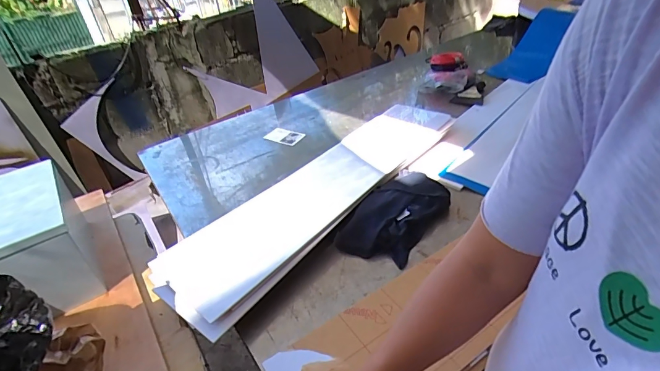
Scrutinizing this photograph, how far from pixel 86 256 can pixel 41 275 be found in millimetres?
78

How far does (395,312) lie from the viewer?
27.17 inches

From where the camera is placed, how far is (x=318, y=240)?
809 millimetres

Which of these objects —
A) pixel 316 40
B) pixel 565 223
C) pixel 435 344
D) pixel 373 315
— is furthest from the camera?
pixel 316 40

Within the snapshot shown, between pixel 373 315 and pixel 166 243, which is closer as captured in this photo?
pixel 373 315

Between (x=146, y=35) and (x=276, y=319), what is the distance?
6.888 ft

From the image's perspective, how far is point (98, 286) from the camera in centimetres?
80.1

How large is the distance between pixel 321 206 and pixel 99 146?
69.73 inches

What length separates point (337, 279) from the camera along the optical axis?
0.791 metres

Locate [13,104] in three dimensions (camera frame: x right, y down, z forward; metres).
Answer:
(-1.536, -0.392, 1.810)

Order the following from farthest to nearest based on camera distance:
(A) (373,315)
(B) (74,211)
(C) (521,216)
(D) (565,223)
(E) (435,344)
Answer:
(B) (74,211), (A) (373,315), (E) (435,344), (C) (521,216), (D) (565,223)

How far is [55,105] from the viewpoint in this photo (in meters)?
1.935

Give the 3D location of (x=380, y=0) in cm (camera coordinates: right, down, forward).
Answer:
(32.5, -119.1, 240.4)

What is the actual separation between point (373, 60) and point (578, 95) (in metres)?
2.593

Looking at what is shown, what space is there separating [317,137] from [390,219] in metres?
0.572

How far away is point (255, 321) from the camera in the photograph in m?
0.736

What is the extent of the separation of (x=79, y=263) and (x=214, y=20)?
1.920 meters

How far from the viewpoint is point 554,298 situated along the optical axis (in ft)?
0.923

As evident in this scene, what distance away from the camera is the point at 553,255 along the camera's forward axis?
280 mm

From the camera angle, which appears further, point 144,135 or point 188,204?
point 144,135

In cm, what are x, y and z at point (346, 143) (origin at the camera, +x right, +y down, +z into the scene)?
(5.0, -12.9, 113.9)

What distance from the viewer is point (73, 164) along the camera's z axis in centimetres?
202.1

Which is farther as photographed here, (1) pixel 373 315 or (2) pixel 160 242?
(2) pixel 160 242
